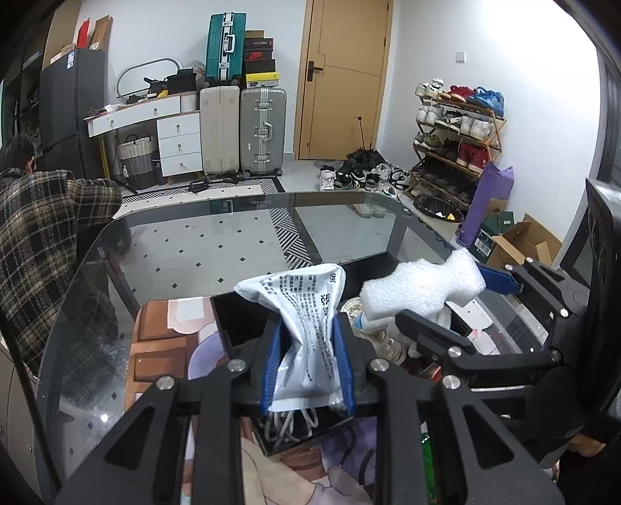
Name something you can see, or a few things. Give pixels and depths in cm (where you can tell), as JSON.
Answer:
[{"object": "black box", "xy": [233, 322], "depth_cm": 18.4}, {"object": "crumpled white printed bag", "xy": [306, 322], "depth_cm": 12.2}, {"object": "foam", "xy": [423, 287], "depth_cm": 13.8}, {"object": "glass table", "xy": [194, 241]}]

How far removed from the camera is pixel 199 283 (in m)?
0.29

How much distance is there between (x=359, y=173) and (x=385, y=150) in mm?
789

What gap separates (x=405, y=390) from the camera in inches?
2.57

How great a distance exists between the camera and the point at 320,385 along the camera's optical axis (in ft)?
0.37

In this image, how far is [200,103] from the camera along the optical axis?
131.2 centimetres

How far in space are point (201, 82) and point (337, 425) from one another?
1992mm

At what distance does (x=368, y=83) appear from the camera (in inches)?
75.66

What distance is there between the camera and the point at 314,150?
2270 millimetres

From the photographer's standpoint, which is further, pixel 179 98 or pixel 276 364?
pixel 179 98

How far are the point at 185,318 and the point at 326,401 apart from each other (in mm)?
188

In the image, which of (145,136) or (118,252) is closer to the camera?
(118,252)

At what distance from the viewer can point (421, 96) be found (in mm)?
1337

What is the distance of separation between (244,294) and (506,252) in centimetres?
133.5

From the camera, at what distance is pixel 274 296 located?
0.390 feet

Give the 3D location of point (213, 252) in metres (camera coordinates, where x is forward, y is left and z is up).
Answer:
(0.346, 0.146, 0.009)

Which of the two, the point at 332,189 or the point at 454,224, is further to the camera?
the point at 332,189

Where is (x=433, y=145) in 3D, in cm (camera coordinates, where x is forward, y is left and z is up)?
(141.1, -89.8, 81.3)
